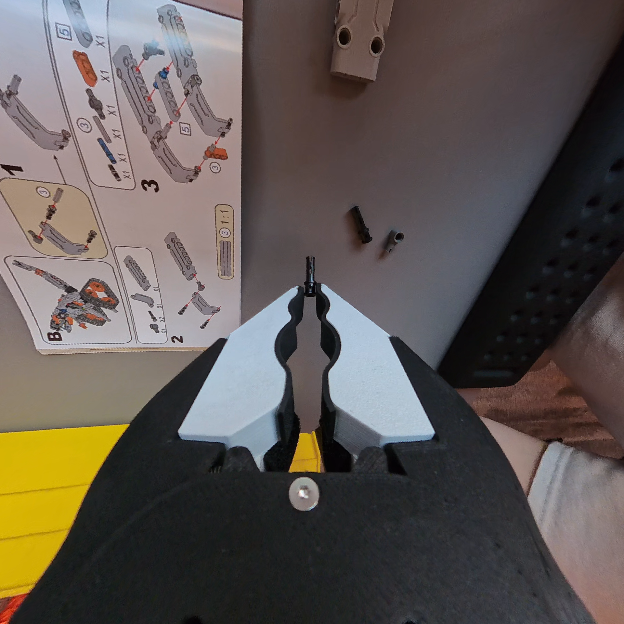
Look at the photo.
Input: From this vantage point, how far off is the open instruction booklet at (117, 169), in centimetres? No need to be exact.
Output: ~12 cm
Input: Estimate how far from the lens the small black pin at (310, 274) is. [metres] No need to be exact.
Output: ~0.15 m
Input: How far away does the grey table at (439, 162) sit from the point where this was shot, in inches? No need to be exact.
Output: ~6 in
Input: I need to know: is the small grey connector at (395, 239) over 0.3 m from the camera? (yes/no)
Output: no
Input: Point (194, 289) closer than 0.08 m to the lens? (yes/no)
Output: no
